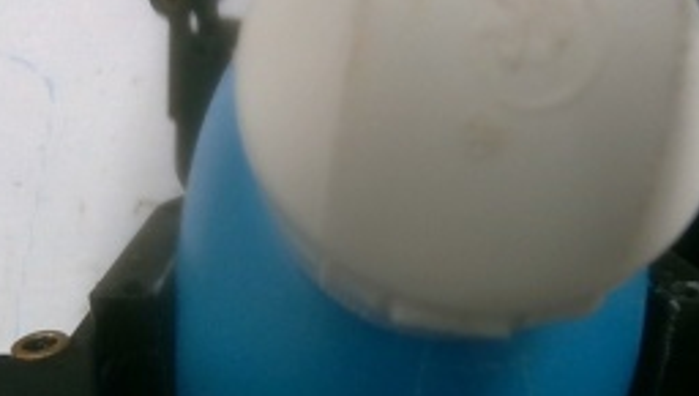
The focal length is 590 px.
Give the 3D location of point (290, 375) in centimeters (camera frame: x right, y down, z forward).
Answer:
(-0.7, 2.1, 6.9)

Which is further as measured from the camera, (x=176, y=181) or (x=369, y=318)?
(x=176, y=181)

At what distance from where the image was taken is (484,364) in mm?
67

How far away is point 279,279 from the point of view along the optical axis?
6.8cm

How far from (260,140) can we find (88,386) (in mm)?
34

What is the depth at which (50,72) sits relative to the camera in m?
0.331

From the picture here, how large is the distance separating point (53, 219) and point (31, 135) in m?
0.051

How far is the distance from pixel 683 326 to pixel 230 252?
5.9cm

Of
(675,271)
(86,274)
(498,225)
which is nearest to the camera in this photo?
(498,225)

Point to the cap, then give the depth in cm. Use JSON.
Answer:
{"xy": [481, 91], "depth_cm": 5.7}

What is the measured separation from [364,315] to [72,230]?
285 millimetres

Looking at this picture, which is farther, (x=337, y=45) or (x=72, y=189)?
(x=72, y=189)

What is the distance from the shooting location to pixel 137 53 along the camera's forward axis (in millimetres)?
336

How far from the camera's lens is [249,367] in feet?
0.230

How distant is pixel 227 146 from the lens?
7.2 cm

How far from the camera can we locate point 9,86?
0.328 meters

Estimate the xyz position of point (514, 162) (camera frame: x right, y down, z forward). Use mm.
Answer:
(16, -3, 58)

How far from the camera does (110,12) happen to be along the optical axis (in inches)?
13.46
